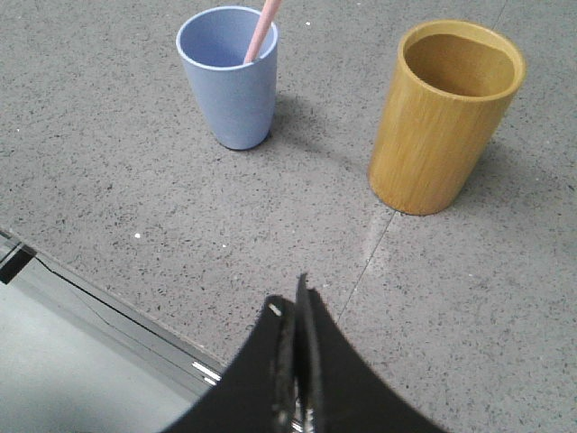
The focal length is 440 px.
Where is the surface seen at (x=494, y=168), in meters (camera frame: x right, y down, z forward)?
(0.189, -0.034, 0.404)

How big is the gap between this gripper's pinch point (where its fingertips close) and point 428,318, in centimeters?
24.1

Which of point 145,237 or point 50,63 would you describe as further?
point 50,63

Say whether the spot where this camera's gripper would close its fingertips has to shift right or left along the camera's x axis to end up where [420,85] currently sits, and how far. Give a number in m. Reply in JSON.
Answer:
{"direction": "right", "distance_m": 0.080}

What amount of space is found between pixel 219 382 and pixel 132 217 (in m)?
0.329

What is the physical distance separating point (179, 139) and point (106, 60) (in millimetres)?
150

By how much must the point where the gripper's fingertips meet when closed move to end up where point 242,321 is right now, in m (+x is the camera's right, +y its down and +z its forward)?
(-0.035, 0.054, 0.213)

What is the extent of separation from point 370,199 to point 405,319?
10.8 centimetres

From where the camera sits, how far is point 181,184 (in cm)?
39.9

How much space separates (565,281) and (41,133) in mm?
480

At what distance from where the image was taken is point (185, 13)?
0.541m

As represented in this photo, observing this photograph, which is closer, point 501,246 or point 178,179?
point 501,246

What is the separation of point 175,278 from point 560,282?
0.297 meters

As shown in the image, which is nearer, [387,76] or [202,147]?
[202,147]

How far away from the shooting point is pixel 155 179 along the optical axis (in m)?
0.403

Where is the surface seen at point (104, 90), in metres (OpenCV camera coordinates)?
(-0.190, -0.121, 0.468)

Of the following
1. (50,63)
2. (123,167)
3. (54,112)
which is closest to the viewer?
(123,167)

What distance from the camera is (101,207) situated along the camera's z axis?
0.387 m

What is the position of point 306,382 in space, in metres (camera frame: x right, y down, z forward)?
(0.004, 0.035, 0.088)

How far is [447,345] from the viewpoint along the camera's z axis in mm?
317

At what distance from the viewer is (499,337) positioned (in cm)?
32.0

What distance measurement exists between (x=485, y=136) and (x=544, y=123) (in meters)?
0.177

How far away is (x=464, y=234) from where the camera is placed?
1.202 feet

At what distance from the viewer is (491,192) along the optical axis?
1.277 ft

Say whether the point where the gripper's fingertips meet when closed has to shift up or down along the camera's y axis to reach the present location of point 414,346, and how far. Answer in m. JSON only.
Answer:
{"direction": "down", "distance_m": 0.068}

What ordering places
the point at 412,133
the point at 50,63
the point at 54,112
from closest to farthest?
1. the point at 412,133
2. the point at 54,112
3. the point at 50,63

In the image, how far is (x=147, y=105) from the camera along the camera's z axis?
1.493 feet
